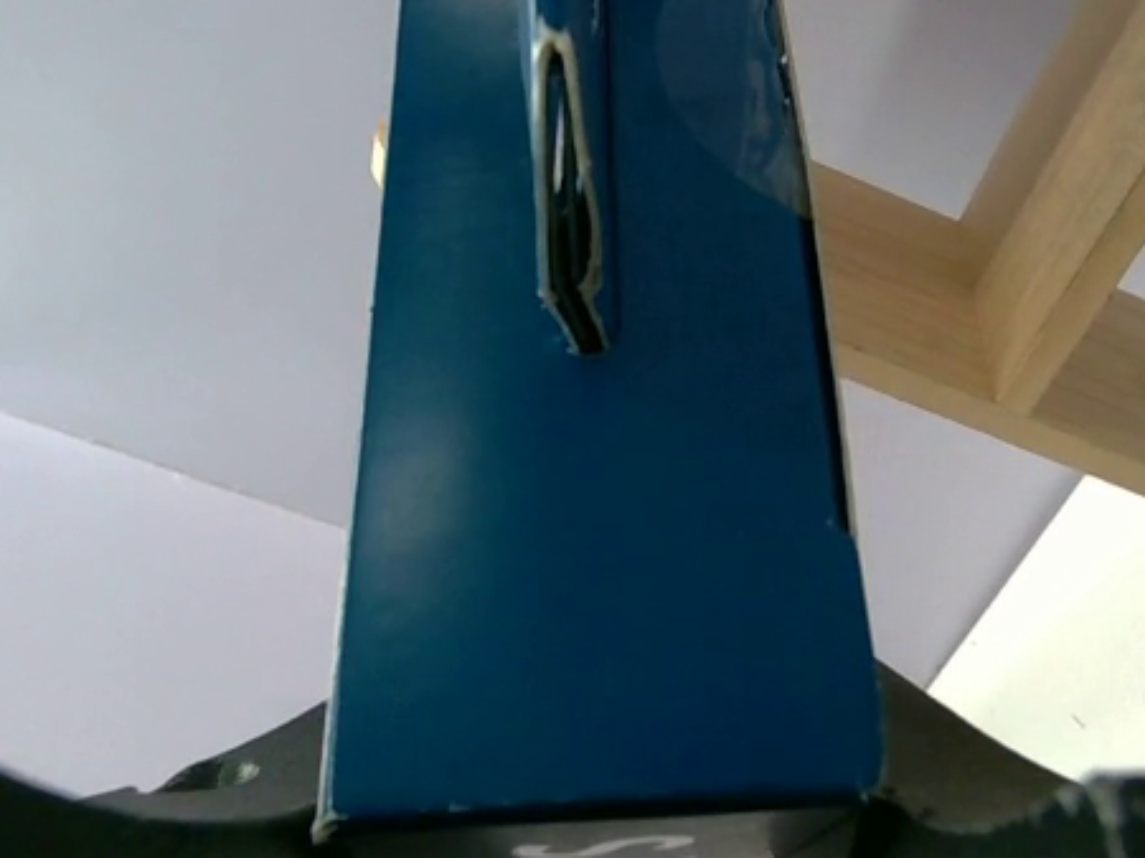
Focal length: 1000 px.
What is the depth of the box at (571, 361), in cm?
6.9
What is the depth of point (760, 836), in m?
0.067
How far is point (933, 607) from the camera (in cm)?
86.1
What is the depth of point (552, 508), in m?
0.064
